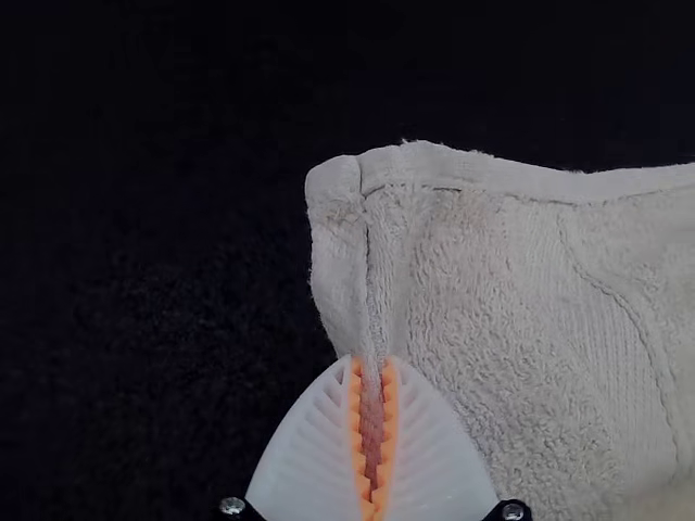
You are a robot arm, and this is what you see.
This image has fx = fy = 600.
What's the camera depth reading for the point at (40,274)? 0.190 metres
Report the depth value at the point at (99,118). 0.229 metres
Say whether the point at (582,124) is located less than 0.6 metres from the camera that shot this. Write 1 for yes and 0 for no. 1
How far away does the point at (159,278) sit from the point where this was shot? 0.199 metres
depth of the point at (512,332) 0.163 metres
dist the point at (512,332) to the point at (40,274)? 0.167 metres
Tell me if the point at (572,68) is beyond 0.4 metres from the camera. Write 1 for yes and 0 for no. 0
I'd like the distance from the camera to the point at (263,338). 0.196 metres
